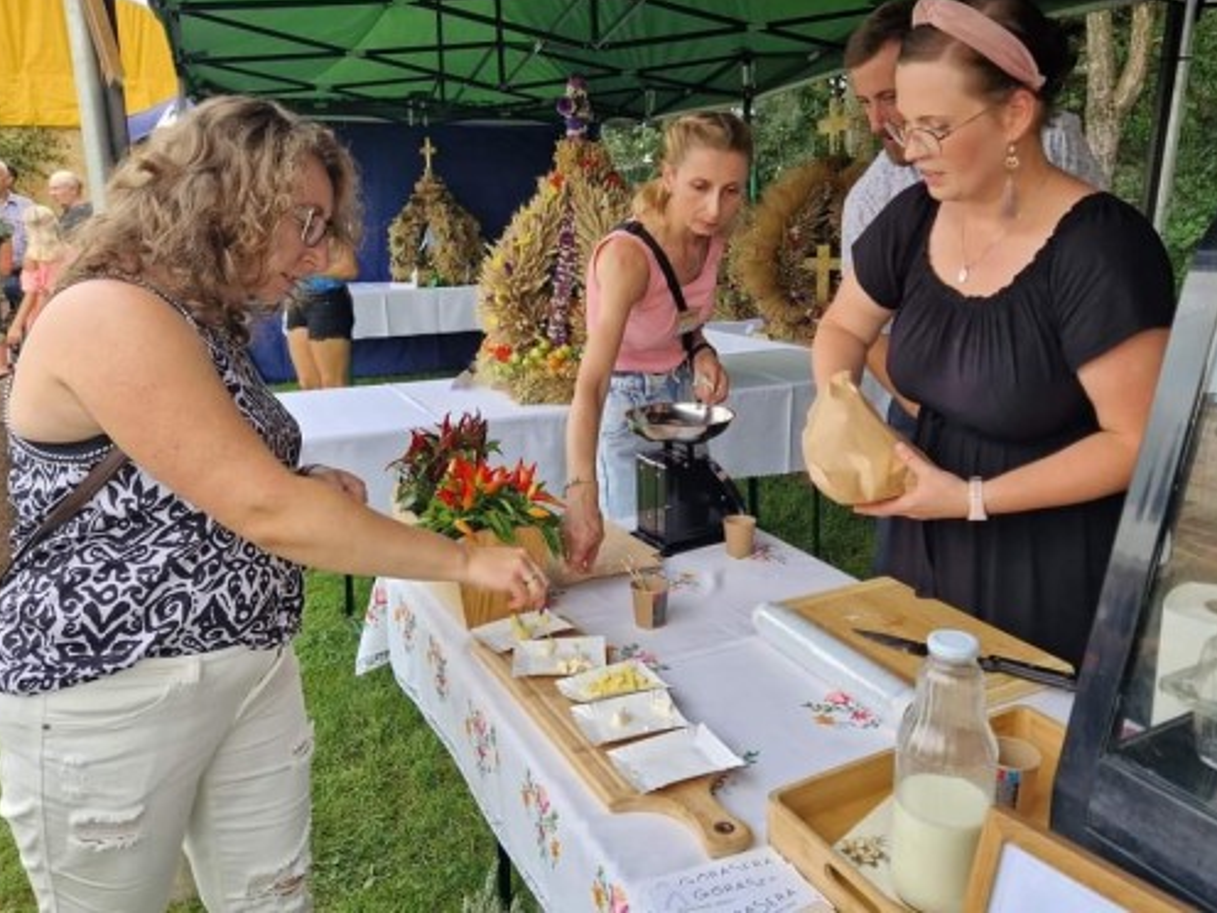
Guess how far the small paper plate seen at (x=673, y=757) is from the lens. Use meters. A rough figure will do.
1.26 m

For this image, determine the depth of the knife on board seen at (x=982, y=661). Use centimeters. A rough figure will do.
138 cm

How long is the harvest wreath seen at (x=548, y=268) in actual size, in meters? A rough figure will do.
0.88 m

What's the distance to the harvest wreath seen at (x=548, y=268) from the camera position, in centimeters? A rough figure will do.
313 cm

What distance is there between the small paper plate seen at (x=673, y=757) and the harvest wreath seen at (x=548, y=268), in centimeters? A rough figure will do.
205 cm

